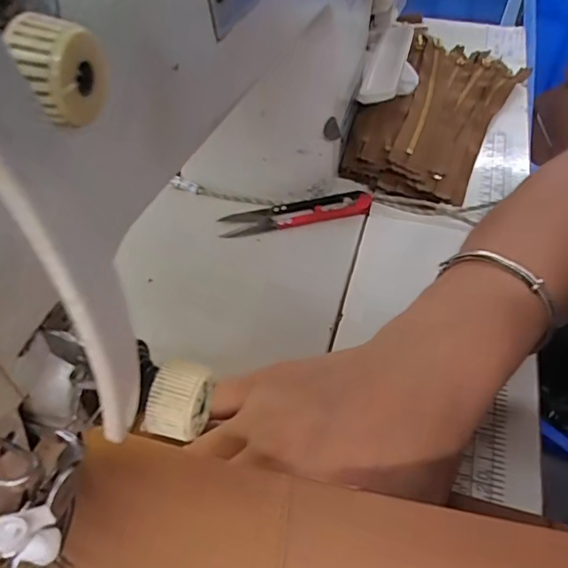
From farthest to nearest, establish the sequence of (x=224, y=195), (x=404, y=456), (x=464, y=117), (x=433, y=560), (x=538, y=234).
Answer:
(x=464, y=117)
(x=224, y=195)
(x=538, y=234)
(x=404, y=456)
(x=433, y=560)

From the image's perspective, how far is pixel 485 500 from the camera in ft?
0.809

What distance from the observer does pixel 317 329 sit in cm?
31.9

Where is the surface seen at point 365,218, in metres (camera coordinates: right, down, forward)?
(0.058, -0.046, 0.379)

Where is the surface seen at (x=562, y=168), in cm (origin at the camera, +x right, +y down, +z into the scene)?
(15.5, -6.4, 30.0)

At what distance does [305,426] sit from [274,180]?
8.30 inches

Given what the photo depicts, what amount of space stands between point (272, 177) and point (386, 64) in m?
0.145

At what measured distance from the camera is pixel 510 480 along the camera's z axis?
0.833 feet

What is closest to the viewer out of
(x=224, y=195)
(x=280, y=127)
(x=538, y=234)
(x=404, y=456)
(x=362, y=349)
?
(x=404, y=456)

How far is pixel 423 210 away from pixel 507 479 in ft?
0.627

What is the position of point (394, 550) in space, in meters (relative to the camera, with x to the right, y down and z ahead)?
(0.037, 0.090, 0.181)

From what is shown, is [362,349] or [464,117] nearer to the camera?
[362,349]

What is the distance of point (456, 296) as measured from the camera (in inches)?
10.01

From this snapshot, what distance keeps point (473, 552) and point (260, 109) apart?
260mm

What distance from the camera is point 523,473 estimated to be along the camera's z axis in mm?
257

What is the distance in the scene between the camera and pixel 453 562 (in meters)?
0.177

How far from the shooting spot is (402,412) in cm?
21.3

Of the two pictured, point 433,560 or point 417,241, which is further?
point 417,241

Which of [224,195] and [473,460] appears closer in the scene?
[473,460]

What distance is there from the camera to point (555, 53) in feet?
2.936

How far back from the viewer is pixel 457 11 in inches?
35.64
